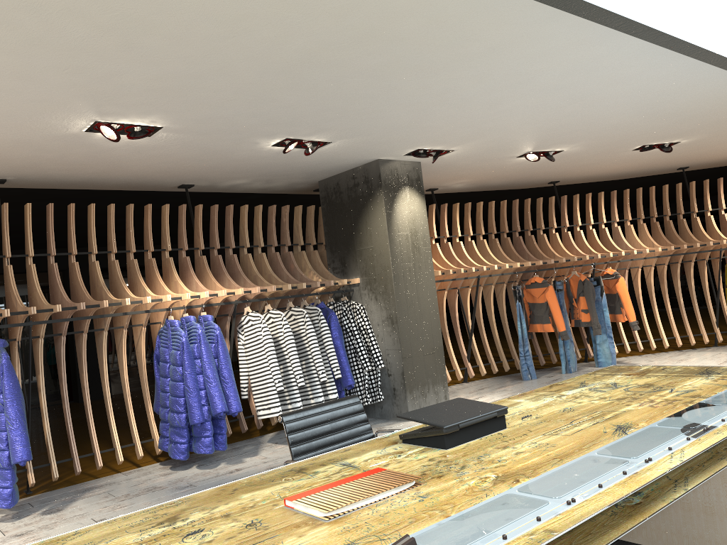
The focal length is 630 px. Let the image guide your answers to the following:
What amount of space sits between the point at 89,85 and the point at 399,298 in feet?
12.5

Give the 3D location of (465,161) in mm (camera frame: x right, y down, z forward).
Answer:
(1193, -1174, 7371)

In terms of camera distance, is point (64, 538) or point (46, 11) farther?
point (46, 11)

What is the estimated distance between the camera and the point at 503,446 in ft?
7.30

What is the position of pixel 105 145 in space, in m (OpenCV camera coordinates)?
(-2.07, -0.93, 5.06)

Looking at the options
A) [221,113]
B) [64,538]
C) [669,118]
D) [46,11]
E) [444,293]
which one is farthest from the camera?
[444,293]

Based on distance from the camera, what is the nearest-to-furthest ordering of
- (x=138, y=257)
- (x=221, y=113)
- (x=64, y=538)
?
(x=64, y=538)
(x=221, y=113)
(x=138, y=257)

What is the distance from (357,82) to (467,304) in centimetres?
518

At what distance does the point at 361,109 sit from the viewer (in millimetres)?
4880

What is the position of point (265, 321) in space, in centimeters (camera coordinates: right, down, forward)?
(-94, 57, 600)

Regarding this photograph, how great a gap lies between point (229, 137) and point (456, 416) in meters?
3.59

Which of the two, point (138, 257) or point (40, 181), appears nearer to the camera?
point (40, 181)

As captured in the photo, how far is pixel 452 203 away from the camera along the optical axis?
38.9 feet

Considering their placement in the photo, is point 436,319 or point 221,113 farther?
point 436,319

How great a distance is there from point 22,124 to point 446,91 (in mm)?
3003

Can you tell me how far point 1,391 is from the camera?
4.60 m

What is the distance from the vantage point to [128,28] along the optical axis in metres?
3.10

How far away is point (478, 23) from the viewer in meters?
3.53

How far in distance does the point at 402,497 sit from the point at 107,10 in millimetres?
2501

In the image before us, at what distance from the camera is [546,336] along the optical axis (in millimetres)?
9198

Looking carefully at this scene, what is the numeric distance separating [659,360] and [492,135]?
15.1ft

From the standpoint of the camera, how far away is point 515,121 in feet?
19.0

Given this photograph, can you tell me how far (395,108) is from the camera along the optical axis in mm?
4963
